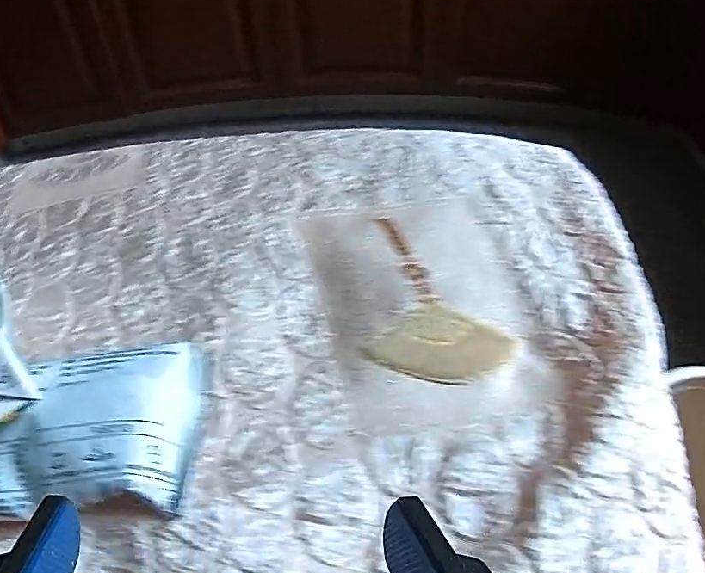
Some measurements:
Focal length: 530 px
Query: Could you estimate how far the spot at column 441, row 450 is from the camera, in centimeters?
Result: Roughly 19.3 cm.
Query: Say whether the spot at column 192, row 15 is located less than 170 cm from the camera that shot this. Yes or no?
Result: Yes.
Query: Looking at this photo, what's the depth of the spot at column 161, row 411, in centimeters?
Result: Roughly 18.1 cm.
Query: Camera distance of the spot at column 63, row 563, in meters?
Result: Roughly 0.081 m.
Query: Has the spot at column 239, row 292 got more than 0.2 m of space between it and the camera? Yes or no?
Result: Yes.
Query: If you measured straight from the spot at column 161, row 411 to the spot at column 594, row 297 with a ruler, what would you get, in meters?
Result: Roughly 0.206 m.
